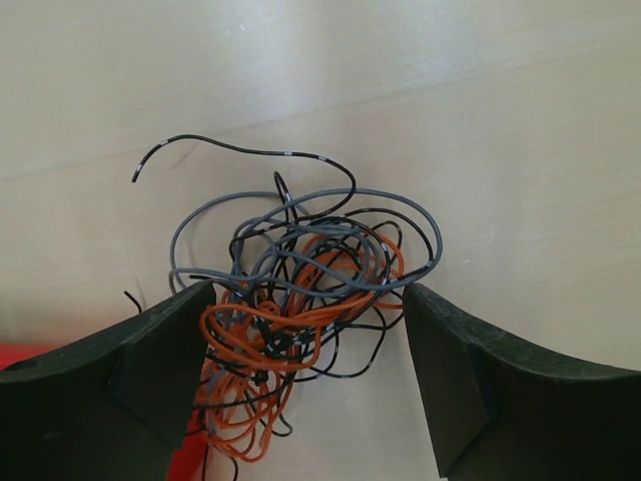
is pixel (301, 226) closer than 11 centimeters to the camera No.
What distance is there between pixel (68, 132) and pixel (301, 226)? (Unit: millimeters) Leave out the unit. 111
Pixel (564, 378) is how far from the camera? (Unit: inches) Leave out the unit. 2
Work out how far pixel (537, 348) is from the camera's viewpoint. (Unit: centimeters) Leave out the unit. 8
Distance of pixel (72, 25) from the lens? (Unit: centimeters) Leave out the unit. 16
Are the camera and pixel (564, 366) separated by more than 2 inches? Yes.
